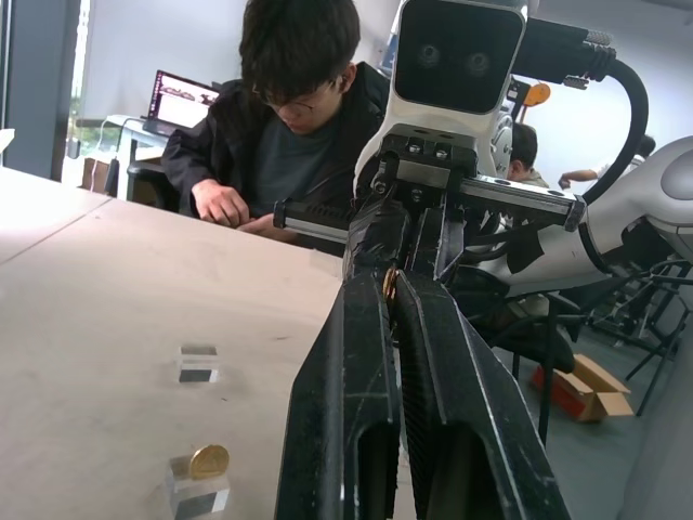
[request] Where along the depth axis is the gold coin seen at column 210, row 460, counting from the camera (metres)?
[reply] Approximately 0.237 metres.
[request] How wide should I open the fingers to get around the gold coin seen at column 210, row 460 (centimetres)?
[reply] Approximately 2.1 centimetres.
